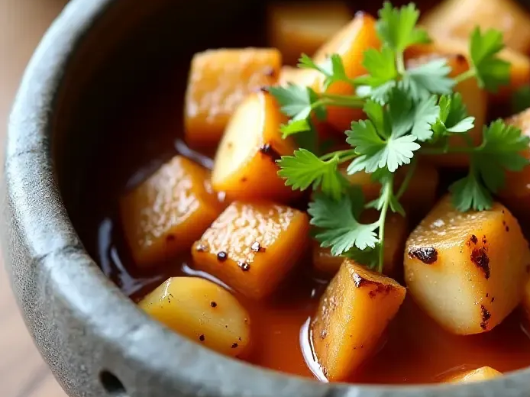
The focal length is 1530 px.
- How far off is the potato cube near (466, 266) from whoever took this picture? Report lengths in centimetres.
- Estimated at 31.4 centimetres.
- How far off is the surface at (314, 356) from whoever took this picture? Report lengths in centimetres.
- Estimated at 31.9 centimetres.
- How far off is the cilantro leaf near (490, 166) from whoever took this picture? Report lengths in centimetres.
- Estimated at 33.0 centimetres.
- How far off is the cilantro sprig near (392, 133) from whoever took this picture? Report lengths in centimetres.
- Estimated at 32.7 centimetres.
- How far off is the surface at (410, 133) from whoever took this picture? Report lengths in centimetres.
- Estimated at 32.6 centimetres.
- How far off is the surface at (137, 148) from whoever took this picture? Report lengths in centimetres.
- Estimated at 36.4 centimetres.
